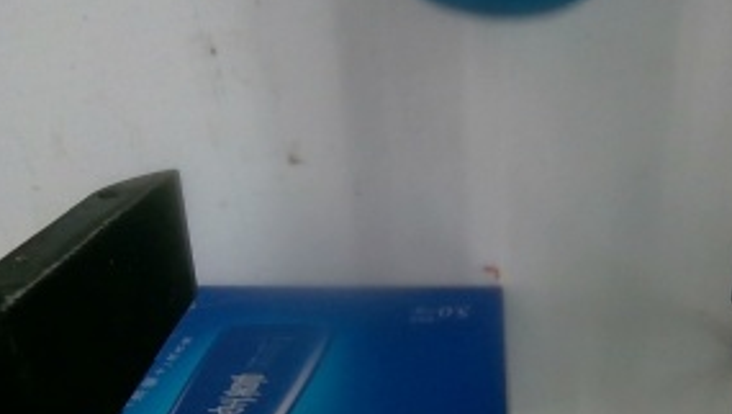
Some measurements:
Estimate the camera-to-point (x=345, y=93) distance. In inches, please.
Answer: 12.2 inches
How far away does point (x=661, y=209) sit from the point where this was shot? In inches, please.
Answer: 11.8 inches
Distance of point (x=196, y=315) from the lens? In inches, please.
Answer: 13.7 inches
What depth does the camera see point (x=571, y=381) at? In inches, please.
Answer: 14.0 inches
